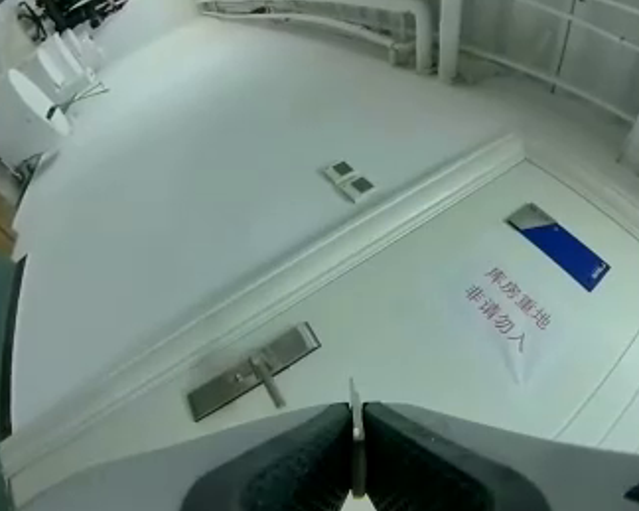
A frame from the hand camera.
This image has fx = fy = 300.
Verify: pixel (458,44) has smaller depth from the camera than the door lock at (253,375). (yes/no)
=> No.
